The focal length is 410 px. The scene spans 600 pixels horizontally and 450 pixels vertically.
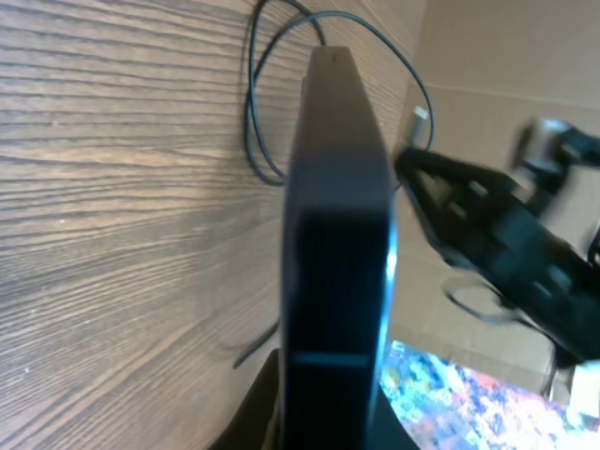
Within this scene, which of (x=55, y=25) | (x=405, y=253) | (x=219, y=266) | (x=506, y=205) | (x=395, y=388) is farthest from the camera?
(x=395, y=388)

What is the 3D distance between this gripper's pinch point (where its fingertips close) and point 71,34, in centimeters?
21.8

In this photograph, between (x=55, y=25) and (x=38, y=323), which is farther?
(x=38, y=323)

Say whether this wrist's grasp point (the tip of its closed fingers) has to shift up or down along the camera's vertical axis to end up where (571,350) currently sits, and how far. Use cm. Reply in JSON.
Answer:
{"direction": "down", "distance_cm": 5.6}

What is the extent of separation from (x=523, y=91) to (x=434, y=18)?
24.3 centimetres

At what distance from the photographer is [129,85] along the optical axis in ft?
0.836

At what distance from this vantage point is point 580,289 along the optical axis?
272 millimetres

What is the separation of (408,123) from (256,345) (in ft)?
2.067

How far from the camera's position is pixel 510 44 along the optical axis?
2.654ft

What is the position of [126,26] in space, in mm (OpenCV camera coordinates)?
(-104, -119, 243)

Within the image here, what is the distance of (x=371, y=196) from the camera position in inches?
1.99

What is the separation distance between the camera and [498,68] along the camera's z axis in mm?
823

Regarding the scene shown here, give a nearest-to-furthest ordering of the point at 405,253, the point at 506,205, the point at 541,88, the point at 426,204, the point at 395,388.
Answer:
the point at 506,205, the point at 426,204, the point at 541,88, the point at 405,253, the point at 395,388

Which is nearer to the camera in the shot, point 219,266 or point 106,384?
point 106,384

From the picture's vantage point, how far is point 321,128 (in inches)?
2.53

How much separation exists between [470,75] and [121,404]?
85.5cm

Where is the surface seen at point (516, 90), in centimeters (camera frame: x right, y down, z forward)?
(43.7, -27.1, 81.3)

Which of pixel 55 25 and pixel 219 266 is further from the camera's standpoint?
pixel 219 266

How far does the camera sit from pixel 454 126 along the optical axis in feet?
2.864

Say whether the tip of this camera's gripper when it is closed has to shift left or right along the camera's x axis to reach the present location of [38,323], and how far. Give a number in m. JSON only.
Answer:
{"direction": "left", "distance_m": 0.155}

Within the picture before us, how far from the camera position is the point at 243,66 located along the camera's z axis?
353 mm

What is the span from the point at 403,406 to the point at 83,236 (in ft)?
3.220

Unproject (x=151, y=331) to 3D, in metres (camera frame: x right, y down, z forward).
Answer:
(-0.123, 0.088, 0.336)

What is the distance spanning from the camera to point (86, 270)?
0.262 m

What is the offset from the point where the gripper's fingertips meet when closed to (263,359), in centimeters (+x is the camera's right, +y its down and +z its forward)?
(-5.0, 15.1, 46.3)

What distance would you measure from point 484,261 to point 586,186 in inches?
26.49

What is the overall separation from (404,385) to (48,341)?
93.4 cm
